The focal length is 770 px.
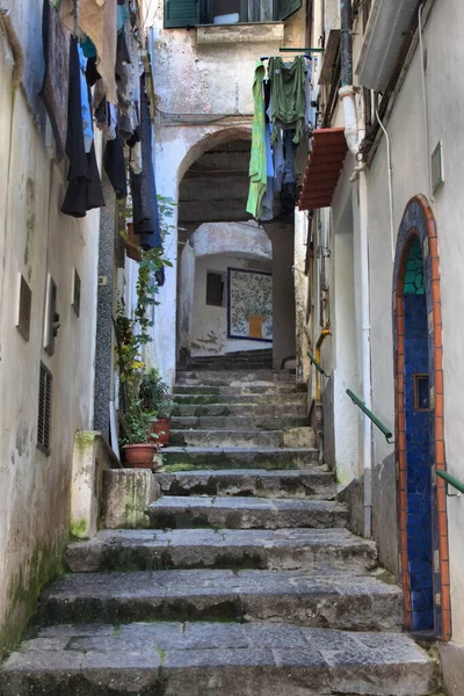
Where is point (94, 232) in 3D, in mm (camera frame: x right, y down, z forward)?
(-1184, -994, 6656)

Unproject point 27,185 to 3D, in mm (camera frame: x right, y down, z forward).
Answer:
(-1102, -877, 4160)

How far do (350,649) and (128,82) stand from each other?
4368 millimetres

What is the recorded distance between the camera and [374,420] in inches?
197

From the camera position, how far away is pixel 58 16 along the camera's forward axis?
4.13 metres

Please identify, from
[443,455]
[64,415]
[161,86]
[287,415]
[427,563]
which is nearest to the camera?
[443,455]

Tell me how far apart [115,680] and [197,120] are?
29.5ft

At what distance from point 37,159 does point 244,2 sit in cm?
846

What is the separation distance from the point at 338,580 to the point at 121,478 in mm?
2019

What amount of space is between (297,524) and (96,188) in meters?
2.97

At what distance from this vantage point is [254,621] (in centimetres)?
450

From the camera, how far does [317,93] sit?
907 centimetres

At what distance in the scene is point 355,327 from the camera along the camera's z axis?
6.80 m

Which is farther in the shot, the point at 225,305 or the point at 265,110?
the point at 225,305

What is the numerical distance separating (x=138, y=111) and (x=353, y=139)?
240 cm

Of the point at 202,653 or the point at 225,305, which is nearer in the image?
the point at 202,653

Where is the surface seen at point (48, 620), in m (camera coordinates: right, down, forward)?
(-1.06, 1.56, 4.44)

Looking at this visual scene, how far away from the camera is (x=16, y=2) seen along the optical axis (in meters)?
3.87

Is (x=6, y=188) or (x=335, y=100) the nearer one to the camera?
(x=6, y=188)

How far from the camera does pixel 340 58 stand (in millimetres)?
6570

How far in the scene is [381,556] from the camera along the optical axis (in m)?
5.11

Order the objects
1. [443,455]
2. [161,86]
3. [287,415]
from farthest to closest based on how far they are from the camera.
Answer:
[161,86], [287,415], [443,455]

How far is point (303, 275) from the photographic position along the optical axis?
11.0 m
